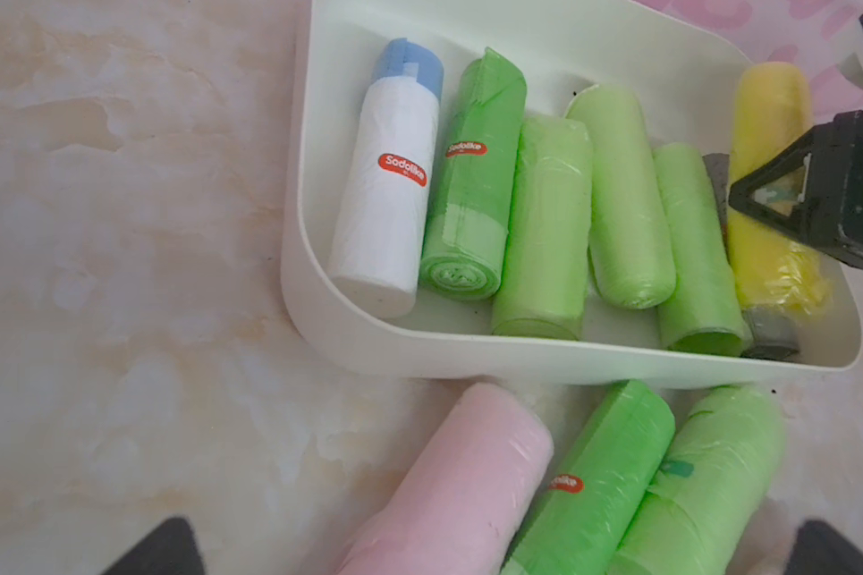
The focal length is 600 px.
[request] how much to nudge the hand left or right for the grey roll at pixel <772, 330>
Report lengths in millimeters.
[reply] 180 millimetres to the right.
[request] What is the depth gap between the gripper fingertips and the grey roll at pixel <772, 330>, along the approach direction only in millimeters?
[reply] Around 250 millimetres.
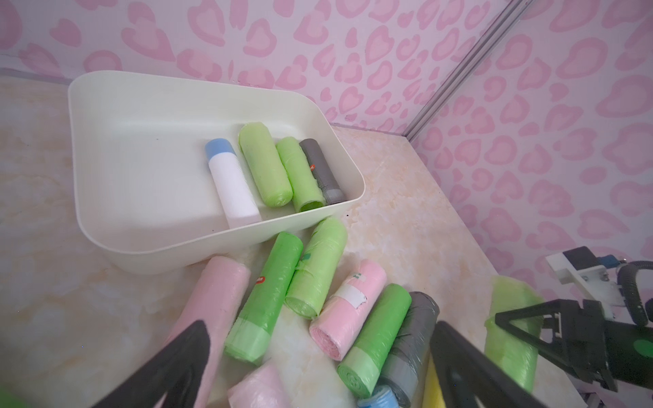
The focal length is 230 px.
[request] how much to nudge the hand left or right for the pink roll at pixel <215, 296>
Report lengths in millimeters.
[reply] 108 millimetres to the left.
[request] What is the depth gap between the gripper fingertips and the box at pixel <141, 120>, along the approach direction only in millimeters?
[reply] Around 305 millimetres.
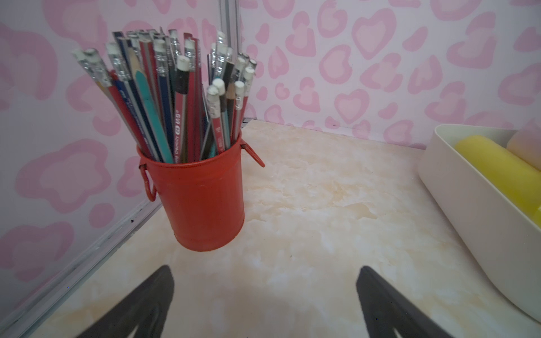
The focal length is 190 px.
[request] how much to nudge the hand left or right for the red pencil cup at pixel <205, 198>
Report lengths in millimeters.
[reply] 55 millimetres to the left.
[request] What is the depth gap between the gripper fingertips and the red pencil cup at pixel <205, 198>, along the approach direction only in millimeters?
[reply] Around 82 millimetres.
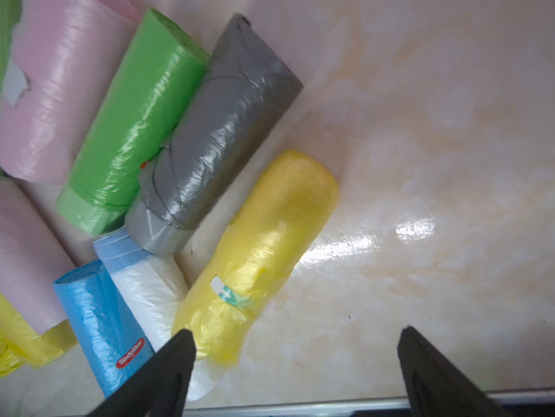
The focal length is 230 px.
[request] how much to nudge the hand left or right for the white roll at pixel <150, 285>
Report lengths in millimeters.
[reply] 108 millimetres to the left.
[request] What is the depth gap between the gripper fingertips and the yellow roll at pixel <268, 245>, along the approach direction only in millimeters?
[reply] Around 49 millimetres.
